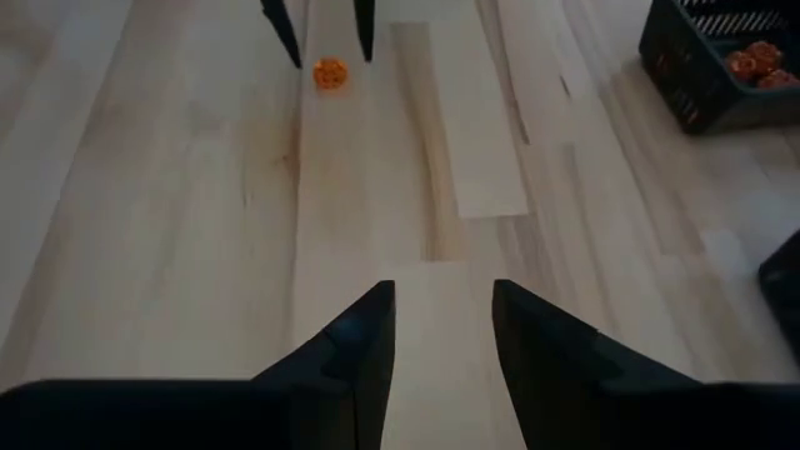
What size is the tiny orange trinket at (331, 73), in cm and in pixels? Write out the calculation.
True size ≈ 2.2 cm
Edges: (314, 73), (346, 73)
Size in the image = 346 − 314 = 32 px
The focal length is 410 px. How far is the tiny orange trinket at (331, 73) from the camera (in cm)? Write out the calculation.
Depth = focal length × true size ÷ size in the image = 410 × 2.2 ÷ 32 = 28.2 cm
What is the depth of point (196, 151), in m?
0.253
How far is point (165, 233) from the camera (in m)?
0.226
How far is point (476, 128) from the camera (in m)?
0.269
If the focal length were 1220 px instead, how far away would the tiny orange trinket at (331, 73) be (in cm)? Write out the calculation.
Depth = focal length × true size ÷ size in the image = 1220 × 2.2 ÷ 32 = 83.9 cm
